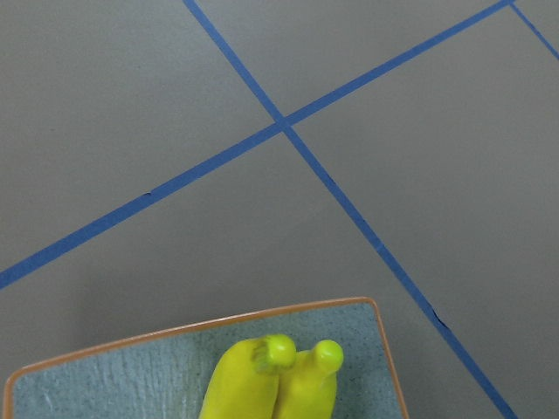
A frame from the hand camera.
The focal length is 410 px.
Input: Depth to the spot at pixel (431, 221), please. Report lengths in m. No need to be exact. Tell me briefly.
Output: The depth of the spot at pixel (431, 221) is 0.38 meters.
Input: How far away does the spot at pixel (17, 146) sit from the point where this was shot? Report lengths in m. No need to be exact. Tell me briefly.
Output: Measured from the camera, the spot at pixel (17, 146) is 0.29 meters away.
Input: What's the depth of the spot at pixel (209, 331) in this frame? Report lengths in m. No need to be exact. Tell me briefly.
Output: The range from the camera to the spot at pixel (209, 331) is 0.23 meters.
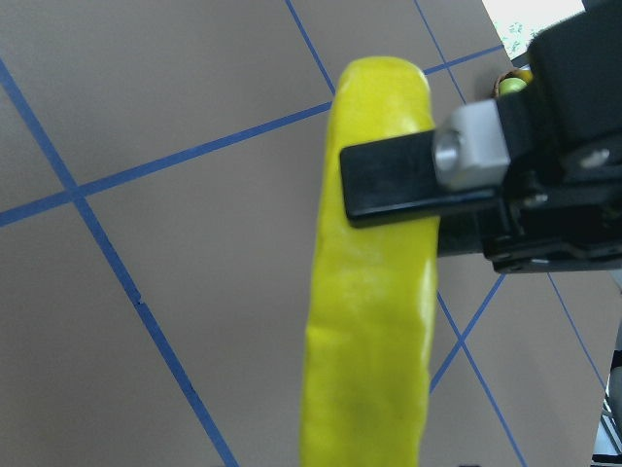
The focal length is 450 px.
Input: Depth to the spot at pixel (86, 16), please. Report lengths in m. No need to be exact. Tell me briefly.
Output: The depth of the spot at pixel (86, 16) is 0.42 meters.
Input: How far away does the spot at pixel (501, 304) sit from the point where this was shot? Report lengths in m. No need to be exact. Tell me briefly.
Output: Measured from the camera, the spot at pixel (501, 304) is 0.80 meters away.
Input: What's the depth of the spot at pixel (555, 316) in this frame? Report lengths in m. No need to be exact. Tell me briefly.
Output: The range from the camera to the spot at pixel (555, 316) is 0.94 meters.
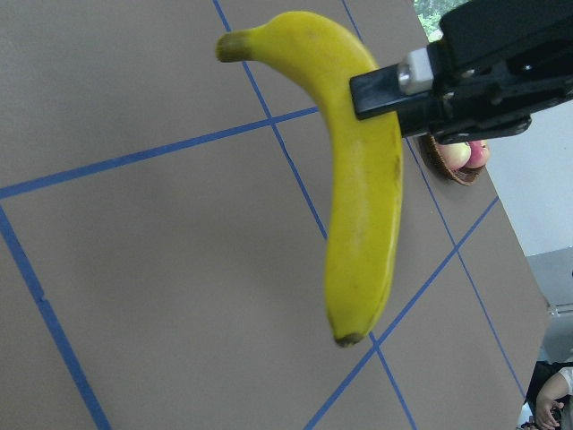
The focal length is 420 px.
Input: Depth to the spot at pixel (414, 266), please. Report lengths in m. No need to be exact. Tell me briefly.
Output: The depth of the spot at pixel (414, 266) is 0.81 meters.
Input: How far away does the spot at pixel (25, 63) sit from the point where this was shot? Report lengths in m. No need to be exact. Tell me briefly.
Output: Measured from the camera, the spot at pixel (25, 63) is 0.42 meters away.
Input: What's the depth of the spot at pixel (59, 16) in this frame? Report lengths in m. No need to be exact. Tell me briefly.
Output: The range from the camera to the spot at pixel (59, 16) is 0.46 meters.
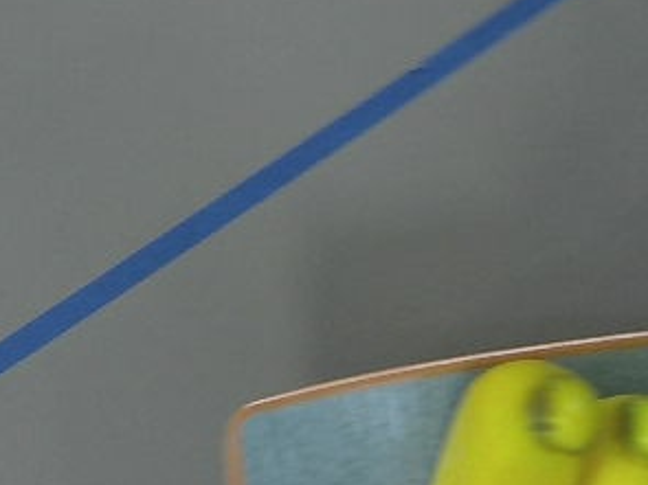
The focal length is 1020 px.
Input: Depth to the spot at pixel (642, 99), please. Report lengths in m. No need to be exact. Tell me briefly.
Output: The depth of the spot at pixel (642, 99) is 0.37 meters.
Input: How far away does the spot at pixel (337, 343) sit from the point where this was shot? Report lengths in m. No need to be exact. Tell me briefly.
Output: Measured from the camera, the spot at pixel (337, 343) is 0.37 meters away.
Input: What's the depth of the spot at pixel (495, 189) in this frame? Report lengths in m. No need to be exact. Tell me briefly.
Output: The range from the camera to the spot at pixel (495, 189) is 0.37 meters.
